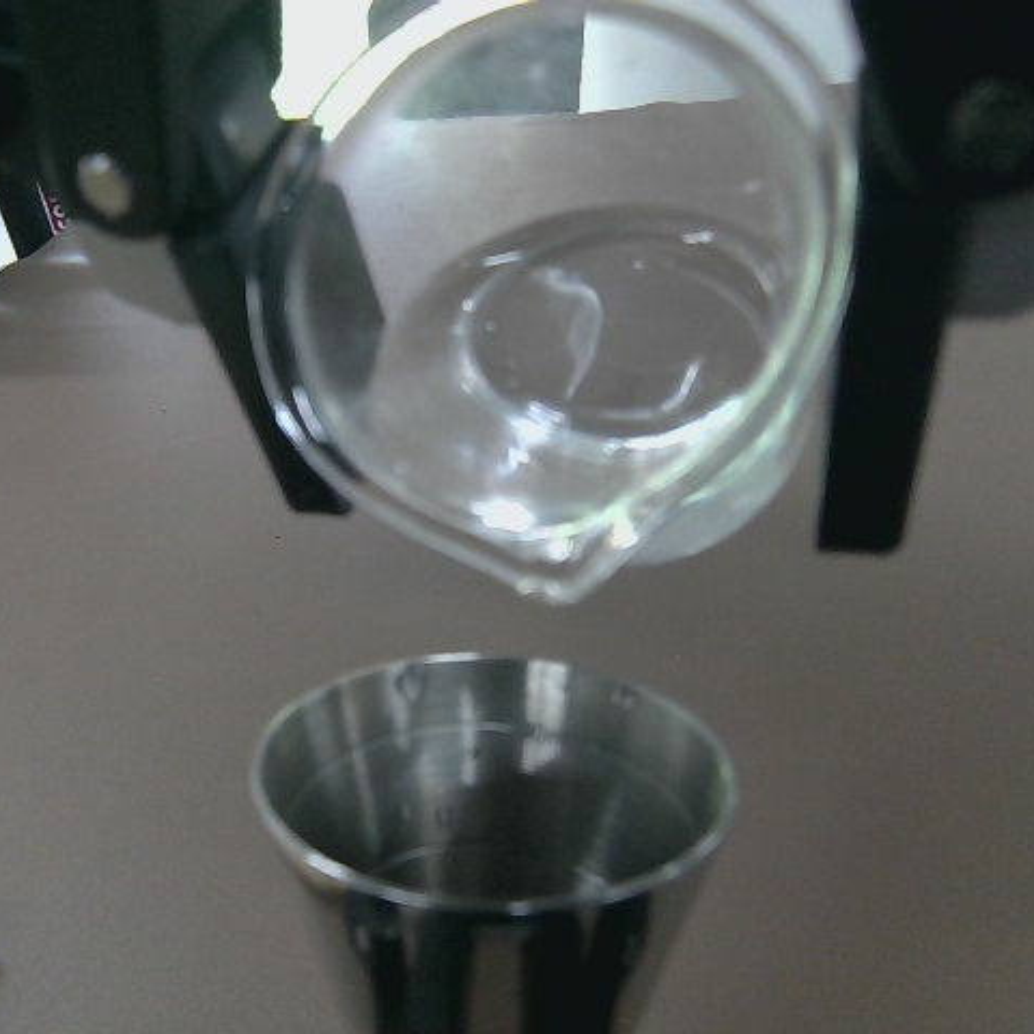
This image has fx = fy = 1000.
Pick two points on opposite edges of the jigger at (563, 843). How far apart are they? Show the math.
Actual span ≈ 4.0 cm
Opposite edges: (276, 843), (722, 843)
Span in the image = 722 − 276 = 446 px
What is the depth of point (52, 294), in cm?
81.8
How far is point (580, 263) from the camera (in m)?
0.115
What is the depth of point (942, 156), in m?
0.070
